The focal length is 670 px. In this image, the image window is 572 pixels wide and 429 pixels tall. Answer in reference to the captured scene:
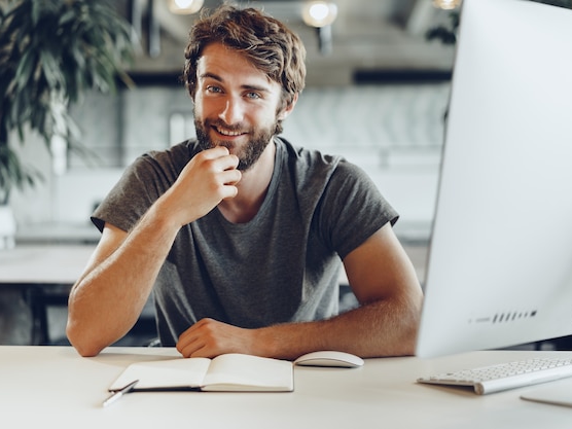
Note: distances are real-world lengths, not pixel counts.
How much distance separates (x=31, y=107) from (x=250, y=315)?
5.85ft

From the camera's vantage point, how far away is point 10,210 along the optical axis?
5.26 meters

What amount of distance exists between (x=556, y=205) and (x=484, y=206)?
0.12 meters

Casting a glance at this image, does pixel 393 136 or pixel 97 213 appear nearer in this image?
pixel 97 213

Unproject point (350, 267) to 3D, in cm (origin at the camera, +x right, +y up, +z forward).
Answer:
(14, -12, 148)

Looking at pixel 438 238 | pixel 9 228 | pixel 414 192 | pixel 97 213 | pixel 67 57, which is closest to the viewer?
pixel 438 238

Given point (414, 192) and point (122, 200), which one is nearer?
point (122, 200)

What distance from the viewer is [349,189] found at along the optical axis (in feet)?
5.01

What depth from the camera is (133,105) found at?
8.97 meters

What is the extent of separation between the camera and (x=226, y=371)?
104cm

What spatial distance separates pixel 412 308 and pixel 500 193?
23.2 inches

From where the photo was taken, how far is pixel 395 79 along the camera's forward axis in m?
8.59

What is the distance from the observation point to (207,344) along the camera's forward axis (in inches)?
46.2

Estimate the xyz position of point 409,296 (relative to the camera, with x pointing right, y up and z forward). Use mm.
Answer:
(243, -161, 1319)

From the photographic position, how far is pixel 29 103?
282cm

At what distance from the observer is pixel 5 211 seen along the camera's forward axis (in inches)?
198

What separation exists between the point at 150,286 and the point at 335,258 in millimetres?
463

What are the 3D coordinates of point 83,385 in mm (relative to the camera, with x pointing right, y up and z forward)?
(-308, -260, 1024)

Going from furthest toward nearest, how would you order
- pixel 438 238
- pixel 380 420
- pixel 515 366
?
1. pixel 515 366
2. pixel 380 420
3. pixel 438 238

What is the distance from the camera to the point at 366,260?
1442 mm

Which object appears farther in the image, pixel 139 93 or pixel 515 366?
pixel 139 93

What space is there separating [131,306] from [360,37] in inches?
303

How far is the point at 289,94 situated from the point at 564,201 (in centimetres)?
95
